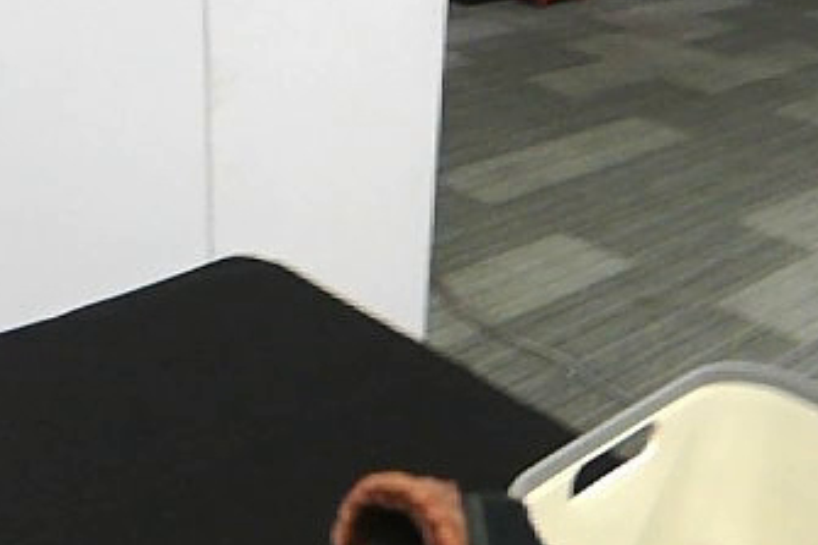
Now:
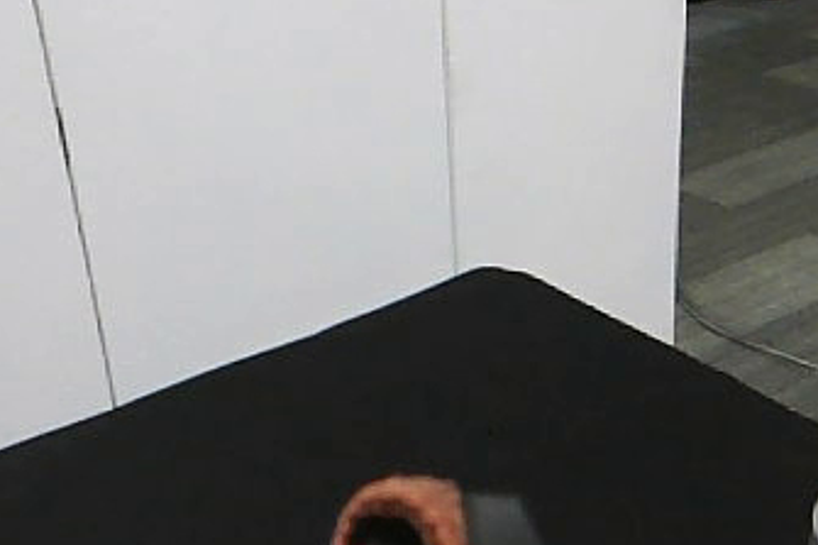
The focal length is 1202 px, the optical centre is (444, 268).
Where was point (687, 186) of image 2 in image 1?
[450, 183]
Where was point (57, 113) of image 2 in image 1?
out of view
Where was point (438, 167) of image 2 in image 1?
[195, 154]
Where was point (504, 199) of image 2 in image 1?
[262, 189]
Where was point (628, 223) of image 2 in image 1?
[384, 218]
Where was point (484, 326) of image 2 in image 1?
[235, 313]
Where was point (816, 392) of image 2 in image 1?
[559, 385]
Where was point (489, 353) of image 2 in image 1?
[238, 340]
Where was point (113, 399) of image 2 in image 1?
out of view
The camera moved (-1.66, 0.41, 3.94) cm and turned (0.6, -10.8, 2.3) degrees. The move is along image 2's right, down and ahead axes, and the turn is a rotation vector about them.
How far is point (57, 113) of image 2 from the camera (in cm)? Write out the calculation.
Same point in image 1: out of view, so can't triangulate
Estimated depth: about 97.8 cm
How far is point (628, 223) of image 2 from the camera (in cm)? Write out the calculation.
Same point in image 1: (384, 218)
Lens distortion: small
Corrected for the turn = (384, 218) rotated by (-0.6, 10.8, -2.3) degrees = (610, 228)
Shift in x = 610 - 628 = -18 px
Pixels from centre = 610 - 444 = 166 px
Depth = (focal length * move right - pixels from centre * move ahead) / shift = (1202 * (-1.66) - 166 * 3.94) / (-18) = (-1995.32 - 654.04) / (-18) = -2649.36 / (-18) = 147.2 cm
